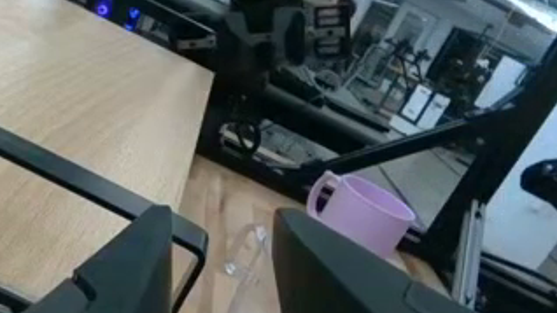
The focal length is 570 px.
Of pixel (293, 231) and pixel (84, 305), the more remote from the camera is pixel (293, 231).
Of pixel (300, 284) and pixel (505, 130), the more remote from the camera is pixel (505, 130).
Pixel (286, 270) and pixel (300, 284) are 0.7 cm apart.
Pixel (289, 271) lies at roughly 9.6 cm from the camera.
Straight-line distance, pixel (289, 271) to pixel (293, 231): 0.7 cm.
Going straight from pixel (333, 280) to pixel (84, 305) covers 3.3 cm.
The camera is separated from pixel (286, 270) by 9.8 cm.
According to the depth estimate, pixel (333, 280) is 8.0 cm from the camera.
